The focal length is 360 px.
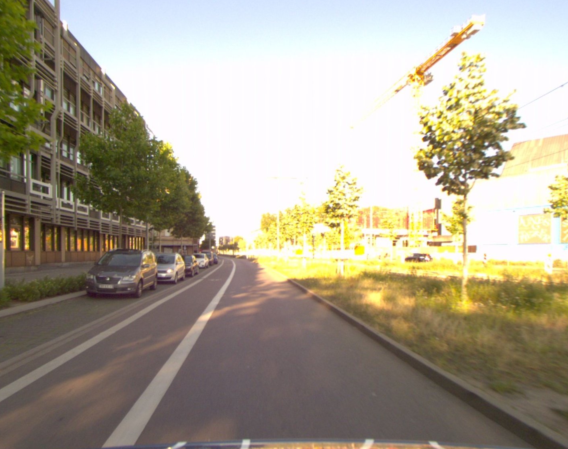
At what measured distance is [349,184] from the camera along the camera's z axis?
1976cm

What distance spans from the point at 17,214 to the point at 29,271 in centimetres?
355

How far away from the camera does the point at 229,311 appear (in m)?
9.96

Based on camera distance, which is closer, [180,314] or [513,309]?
[513,309]

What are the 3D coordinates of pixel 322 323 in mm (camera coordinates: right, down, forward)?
(841, 2288, 8368)

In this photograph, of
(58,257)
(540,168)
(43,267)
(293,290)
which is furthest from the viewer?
(540,168)

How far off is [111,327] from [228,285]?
10.4 metres

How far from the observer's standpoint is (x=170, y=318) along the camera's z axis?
891 centimetres

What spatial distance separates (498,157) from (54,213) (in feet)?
76.0

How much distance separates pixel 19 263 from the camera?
19.7m

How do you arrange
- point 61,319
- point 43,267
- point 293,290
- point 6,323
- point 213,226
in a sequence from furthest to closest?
point 213,226 > point 43,267 > point 293,290 > point 61,319 > point 6,323

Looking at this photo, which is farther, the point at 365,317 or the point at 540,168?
the point at 540,168

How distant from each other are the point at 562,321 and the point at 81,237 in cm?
3525

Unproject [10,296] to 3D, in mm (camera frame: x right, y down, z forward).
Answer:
(-7893, 2057, 9547)

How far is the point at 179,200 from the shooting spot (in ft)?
90.6

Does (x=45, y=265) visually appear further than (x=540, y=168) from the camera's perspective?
No

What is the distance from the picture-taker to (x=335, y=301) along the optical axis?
36.2ft

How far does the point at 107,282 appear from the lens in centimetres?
1092

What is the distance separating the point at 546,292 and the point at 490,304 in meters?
1.25

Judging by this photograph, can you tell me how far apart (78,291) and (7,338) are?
641 centimetres

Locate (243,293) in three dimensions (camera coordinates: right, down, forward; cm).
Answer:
(-172, 281, 1454)

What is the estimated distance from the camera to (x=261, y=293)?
542 inches

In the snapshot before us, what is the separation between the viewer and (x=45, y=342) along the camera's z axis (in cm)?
636
